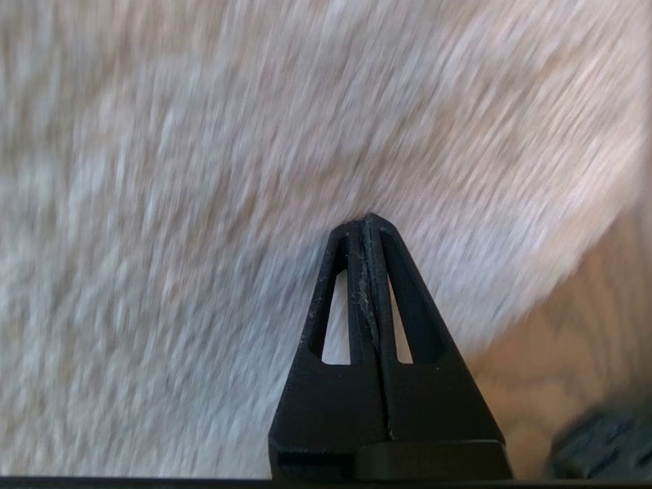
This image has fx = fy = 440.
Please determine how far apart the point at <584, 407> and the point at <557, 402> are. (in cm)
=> 3.0
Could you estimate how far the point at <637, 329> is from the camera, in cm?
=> 24.4
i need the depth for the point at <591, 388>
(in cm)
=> 25.9
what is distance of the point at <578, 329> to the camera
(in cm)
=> 22.2
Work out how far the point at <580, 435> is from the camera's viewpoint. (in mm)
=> 284
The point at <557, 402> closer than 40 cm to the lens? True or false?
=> true
